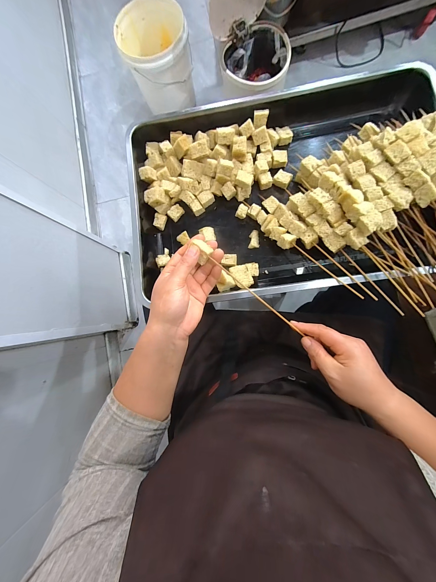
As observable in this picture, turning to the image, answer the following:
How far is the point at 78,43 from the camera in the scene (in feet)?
4.135

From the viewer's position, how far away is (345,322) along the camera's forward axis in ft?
1.706

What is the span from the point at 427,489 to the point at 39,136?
4.881 feet

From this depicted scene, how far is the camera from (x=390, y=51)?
1119 mm

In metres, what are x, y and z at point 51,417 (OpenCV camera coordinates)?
(-0.531, 0.402, 0.707)

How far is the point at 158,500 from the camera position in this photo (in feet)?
0.641

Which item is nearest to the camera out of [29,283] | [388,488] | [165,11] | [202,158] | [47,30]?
[388,488]

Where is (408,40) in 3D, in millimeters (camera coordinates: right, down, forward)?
(935, -1229, 1090)

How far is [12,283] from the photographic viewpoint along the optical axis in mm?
524

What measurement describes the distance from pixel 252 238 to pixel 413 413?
356 mm

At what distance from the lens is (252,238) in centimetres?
44.8

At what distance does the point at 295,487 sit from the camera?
18.6 centimetres

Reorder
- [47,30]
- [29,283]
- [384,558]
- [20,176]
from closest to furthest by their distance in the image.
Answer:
1. [384,558]
2. [29,283]
3. [20,176]
4. [47,30]

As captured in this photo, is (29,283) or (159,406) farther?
(29,283)

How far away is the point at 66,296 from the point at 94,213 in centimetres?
68.4

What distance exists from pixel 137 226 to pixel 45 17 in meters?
1.566

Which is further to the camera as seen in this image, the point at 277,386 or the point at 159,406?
the point at 277,386

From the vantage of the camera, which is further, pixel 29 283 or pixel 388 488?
pixel 29 283

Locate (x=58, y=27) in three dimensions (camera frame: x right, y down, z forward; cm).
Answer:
(-85.6, -141.7, 119.4)

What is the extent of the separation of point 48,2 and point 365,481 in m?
2.127

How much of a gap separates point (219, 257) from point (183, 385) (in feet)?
0.929

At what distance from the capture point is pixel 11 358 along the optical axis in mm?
601

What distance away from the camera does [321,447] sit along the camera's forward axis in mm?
221
